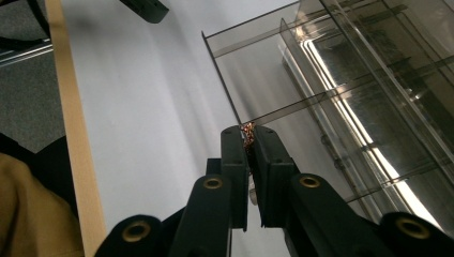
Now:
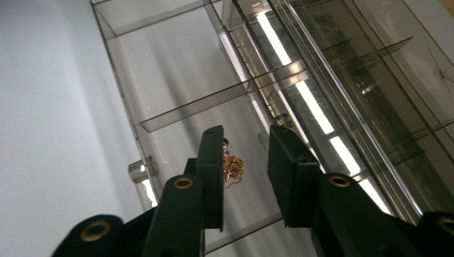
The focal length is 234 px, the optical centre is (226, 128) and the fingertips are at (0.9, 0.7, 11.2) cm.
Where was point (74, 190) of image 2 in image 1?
[169, 179]
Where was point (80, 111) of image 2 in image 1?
[171, 117]
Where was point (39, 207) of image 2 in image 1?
[143, 192]
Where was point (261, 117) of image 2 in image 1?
[324, 126]
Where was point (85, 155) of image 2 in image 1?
[176, 152]
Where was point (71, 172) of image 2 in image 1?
[166, 165]
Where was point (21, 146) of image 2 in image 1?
[129, 143]
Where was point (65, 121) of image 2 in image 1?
[160, 125]
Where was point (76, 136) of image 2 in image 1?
[169, 137]
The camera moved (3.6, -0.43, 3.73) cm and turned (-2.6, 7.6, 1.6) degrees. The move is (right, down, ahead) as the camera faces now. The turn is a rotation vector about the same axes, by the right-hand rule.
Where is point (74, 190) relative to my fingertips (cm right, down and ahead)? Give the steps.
In image 1: (169, 179)
Lens distortion: small
Without the rotation = (169, 179) rotated by (2.6, -7.6, -1.6) degrees = (137, 172)
Parallax in x = 137 − 74 = 63 px
Pixels from centre = 137 − 226 = -89 px
Depth = (focal length × move right − pixels from centre × move ahead) / parallax = (234 × 3.6 − (-89) × 3.73) / 63 = (842.4 − (-331.97)) / 63 = 1174.37 / 63 = 18.6 cm
Right of the camera = (x − centre x) × depth / focal length = (74 − 226) × 18.6 / 234 = -12.1 cm
Down from the camera = (y − centre y) × depth / focal length = (190 − 128) × 18.6 / 234 = 4.9 cm
From the fingertips = (right, down, depth) − fingertips = (-12.1, 4.9, 18.6) − (0.9, 0.7, 11.2) = (-13.0, 4.2, 7.4) cm
Between the fingers? no
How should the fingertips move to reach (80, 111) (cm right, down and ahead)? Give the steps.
In image 1: (171, 117)
Lens distortion: small
Without the rotation = (171, 117) rotated by (2.6, -7.6, -1.6) degrees = (136, 108)
Parallax in x = 136 − 80 = 56 px
Pixels from centre = 136 − 226 = -90 px
Depth = (focal length × move right − pixels from centre × move ahead) / parallax = (234 × 3.6 − (-90) × 3.73) / 56 = (842.4 − (-335.7)) / 56 = 1178.1 / 56 = 21.0 cm
Right of the camera = (x − centre x) × depth / focal length = (80 − 226) × 21.0 / 234 = -13.1 cm
Down from the camera = (y − centre y) × depth / focal length = (111 − 128) × 21.0 / 234 = -1.5 cm
From the fingertips = (right, down, depth) − fingertips = (-13.1, -1.5, 21.0) − (0.9, 0.7, 11.2) = (-14.0, -2.2, 9.8) cm
Between the fingers? no
